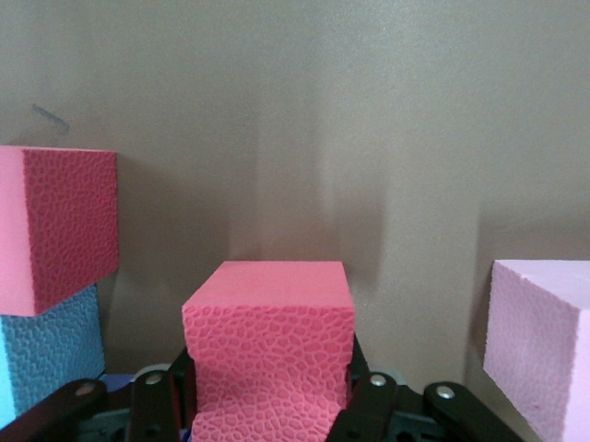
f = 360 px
The picture puts the red block at <269, 346> at a depth of 12.7 cm.
Along the camera's viewing axis, the spot at <236, 52> is 16.3 cm out.
The nearer to the camera, of the spot at <439, 318> and the spot at <521, 313>, is the spot at <521, 313>.
The spot at <542, 340> has a depth from the camera of 13.6 cm.
The distance between the camera and the spot at <201, 155> comes out to 17.1 cm.
Looking through the camera, the spot at <360, 389> is about 11.0 cm away.
